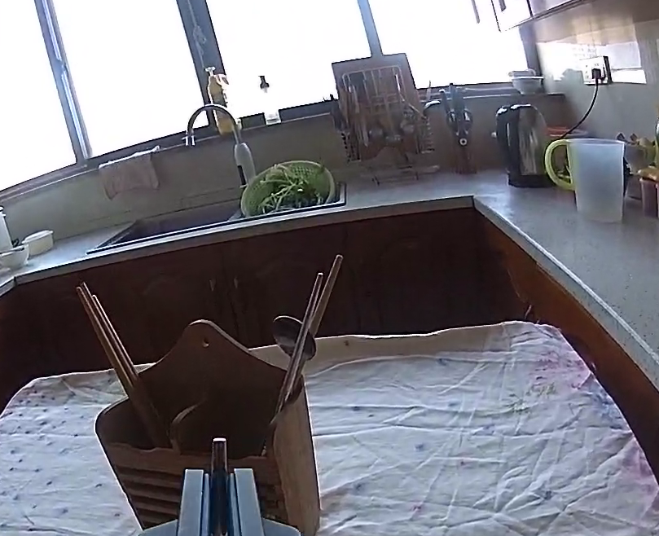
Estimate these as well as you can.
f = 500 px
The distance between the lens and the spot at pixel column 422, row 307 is 1.39 metres.
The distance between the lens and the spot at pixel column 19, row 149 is 2.02 metres.
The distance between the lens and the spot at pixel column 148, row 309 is 1.43 metres.
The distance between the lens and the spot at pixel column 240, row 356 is 0.36 metres.
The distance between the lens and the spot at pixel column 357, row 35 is 1.87 metres.
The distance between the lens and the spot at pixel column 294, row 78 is 1.92 metres.
